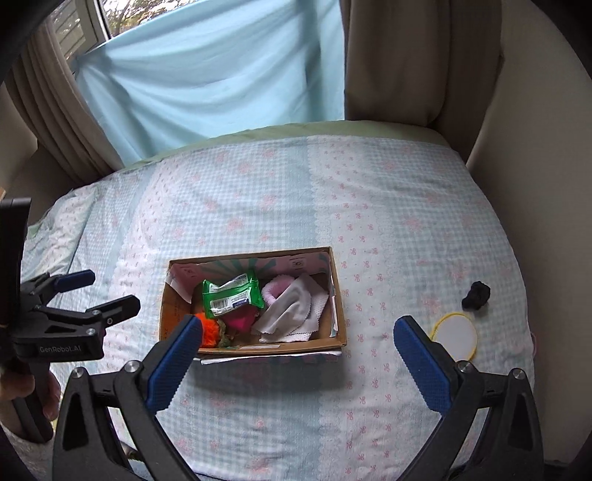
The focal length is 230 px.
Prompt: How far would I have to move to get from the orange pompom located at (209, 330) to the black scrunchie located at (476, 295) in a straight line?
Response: That's roughly 523 millimetres.

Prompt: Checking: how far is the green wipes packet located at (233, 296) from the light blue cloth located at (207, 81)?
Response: About 904 millimetres apart.

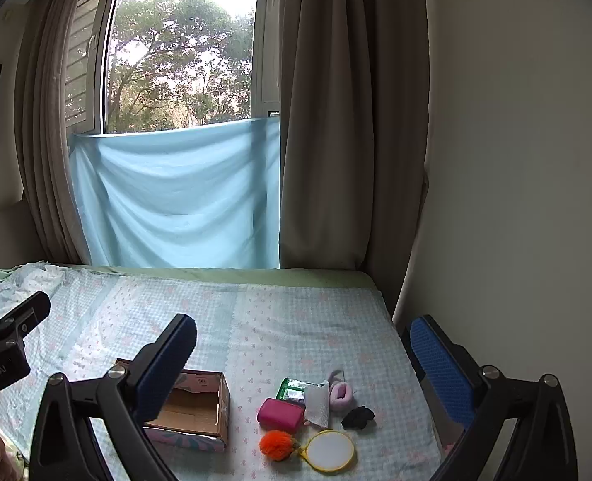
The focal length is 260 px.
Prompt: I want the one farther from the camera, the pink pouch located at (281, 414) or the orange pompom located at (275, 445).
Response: The pink pouch is more distant.

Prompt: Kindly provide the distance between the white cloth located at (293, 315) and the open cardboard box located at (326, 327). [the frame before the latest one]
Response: 70 millimetres

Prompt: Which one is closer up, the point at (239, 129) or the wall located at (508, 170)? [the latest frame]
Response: Looks like the wall located at (508, 170).

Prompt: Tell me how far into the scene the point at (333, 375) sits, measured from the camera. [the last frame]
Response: Estimated at 615 millimetres.

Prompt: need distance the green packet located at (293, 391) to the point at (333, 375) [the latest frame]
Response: Straight line: 123 millimetres.

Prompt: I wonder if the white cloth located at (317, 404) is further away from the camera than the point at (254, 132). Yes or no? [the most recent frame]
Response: No

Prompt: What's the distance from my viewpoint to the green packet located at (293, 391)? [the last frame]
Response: That's 558 millimetres.

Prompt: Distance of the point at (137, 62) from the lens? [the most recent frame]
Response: Looks like 899 millimetres.

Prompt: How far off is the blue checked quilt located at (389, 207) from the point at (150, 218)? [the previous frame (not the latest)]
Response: Roughly 689 millimetres in a straight line.

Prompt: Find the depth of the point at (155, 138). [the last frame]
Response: It's about 1017 millimetres away.

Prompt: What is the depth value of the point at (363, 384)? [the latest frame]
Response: Depth: 585 millimetres.

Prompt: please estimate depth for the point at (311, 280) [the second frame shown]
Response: Around 1012 millimetres.

